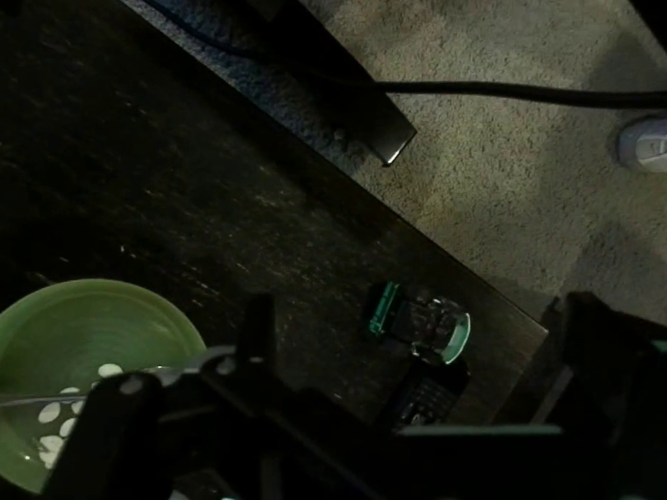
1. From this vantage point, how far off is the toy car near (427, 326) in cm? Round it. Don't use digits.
forty-eight centimetres
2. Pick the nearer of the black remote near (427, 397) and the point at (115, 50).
the point at (115, 50)
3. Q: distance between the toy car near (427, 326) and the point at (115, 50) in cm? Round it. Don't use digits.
thirty-five centimetres
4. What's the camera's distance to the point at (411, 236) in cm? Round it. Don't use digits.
fifty-one centimetres
